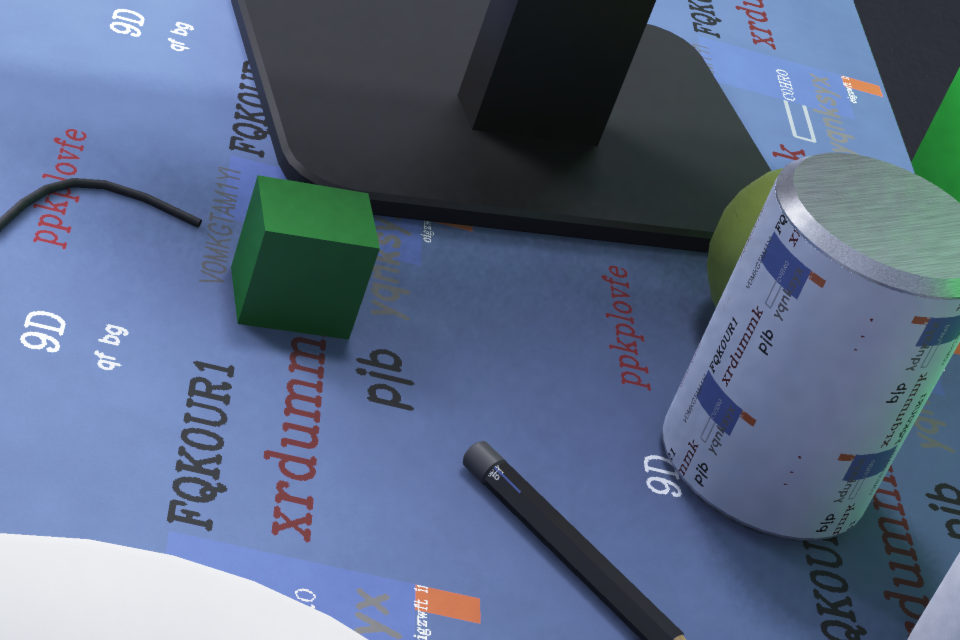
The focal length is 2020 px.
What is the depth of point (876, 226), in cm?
61.9
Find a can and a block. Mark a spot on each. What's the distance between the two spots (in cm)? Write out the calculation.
Can: pixel (820, 347), depth: about 61.8 cm
Block: pixel (304, 258), depth: about 65.5 cm
Offset across the image: about 16.4 cm
Depth offset = 65.5 - 61.8 = 3.7 cm
Total distance = sqrt(offset across the image^2 + depth offset^2) = sqrt(16.4^2 + 3.7^2) = 16.8 cm
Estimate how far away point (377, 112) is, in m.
0.785
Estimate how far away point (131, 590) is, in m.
0.533
